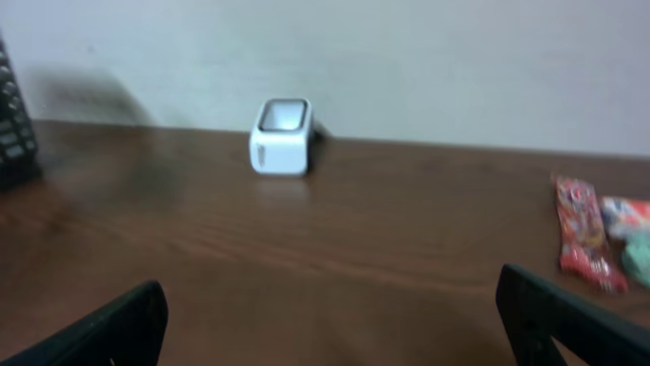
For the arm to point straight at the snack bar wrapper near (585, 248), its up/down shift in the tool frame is 0.12 meters down.
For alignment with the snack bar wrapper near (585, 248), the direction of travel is right.
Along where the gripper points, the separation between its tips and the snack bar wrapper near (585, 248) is 0.19 meters.
